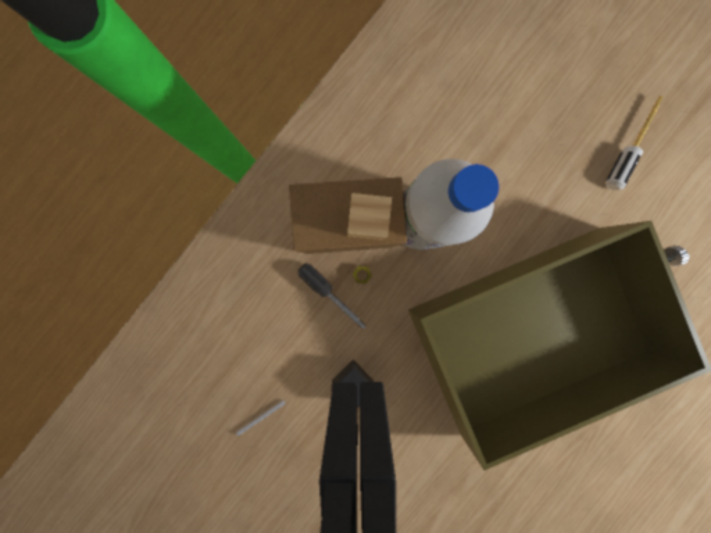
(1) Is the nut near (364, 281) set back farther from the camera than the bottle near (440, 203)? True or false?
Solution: True.
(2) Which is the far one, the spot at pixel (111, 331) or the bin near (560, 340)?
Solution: The spot at pixel (111, 331).
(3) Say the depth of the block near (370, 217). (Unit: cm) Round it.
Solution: 25 cm.
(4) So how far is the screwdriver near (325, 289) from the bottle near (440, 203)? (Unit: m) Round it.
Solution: 0.17 m.
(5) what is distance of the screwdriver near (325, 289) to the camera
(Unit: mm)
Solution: 359 mm.
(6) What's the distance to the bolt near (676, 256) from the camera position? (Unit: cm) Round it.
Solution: 37 cm.
